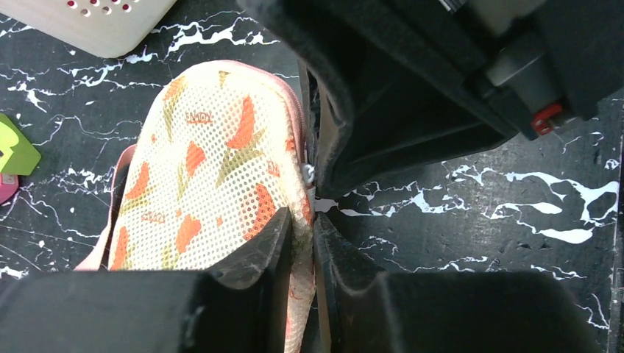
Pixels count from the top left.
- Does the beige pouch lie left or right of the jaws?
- left
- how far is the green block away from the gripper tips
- roughly 31.0 cm
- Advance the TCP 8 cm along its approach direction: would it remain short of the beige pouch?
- no
